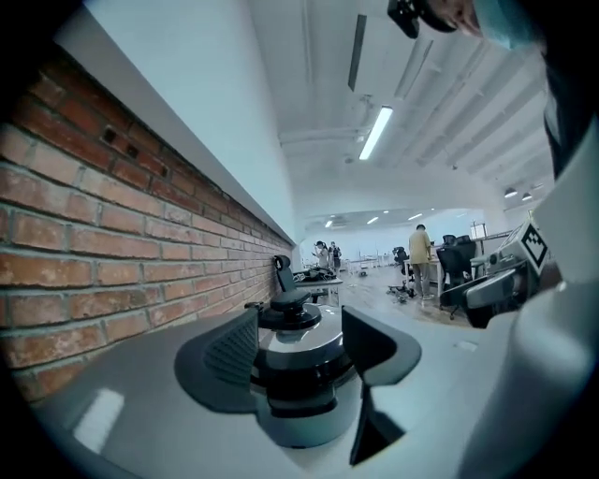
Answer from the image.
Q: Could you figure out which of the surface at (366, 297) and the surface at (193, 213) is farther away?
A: surface at (366, 297)
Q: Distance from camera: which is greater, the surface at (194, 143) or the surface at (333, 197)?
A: surface at (333, 197)
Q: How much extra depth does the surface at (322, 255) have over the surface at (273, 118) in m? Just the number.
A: 2.4
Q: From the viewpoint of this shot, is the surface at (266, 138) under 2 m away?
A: Yes
